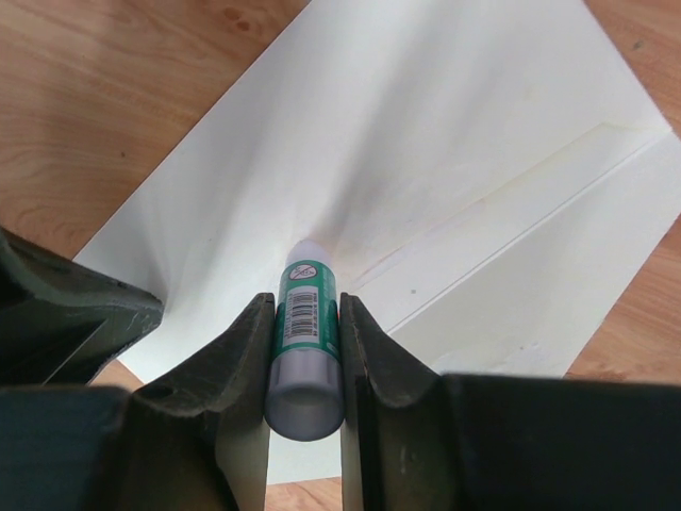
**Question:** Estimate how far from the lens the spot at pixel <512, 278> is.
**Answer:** About 178 mm.

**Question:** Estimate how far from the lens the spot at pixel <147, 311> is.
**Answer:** About 167 mm.

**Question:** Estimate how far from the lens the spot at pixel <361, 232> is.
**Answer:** About 174 mm.

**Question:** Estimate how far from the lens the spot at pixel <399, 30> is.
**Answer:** About 151 mm.

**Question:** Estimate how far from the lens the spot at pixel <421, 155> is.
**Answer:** About 164 mm.

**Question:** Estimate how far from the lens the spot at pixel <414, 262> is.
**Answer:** About 177 mm.

